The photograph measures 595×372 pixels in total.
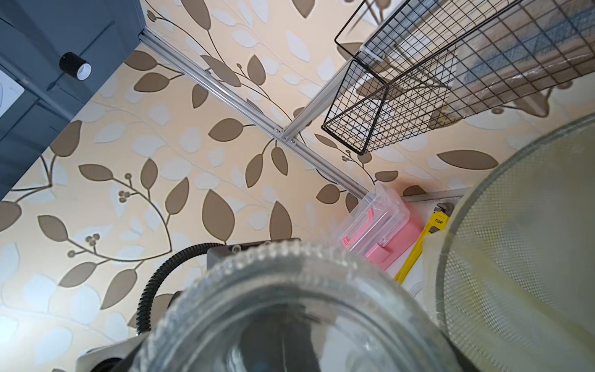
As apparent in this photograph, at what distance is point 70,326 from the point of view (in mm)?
671

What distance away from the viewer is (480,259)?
0.272m

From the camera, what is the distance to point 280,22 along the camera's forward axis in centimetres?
52.6

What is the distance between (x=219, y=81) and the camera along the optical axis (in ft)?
2.801

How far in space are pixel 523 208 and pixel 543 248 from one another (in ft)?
0.151

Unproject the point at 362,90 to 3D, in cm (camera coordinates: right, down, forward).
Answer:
(13.8, -18.9, 54.3)

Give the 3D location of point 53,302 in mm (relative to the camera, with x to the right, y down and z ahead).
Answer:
(-642, 285, 664)

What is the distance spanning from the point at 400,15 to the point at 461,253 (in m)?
0.311

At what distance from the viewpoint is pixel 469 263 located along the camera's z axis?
269mm

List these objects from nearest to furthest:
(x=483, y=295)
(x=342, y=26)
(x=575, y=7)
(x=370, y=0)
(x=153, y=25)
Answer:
1. (x=575, y=7)
2. (x=483, y=295)
3. (x=370, y=0)
4. (x=342, y=26)
5. (x=153, y=25)

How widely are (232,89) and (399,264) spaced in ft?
2.383

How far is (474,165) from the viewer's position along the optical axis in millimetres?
598

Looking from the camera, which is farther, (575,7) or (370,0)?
(370,0)

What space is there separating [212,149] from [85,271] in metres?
0.472

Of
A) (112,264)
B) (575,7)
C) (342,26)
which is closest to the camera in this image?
(575,7)

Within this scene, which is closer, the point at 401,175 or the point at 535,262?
the point at 535,262

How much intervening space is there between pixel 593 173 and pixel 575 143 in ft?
0.110

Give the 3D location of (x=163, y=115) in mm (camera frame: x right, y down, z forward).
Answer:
(-427, -212, 805)

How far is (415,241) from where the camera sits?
28.18 inches

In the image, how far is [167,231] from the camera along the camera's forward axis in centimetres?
77.4

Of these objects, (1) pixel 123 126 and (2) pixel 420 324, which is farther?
(1) pixel 123 126

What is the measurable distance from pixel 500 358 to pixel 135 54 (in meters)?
1.046

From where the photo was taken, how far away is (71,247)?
68.8cm
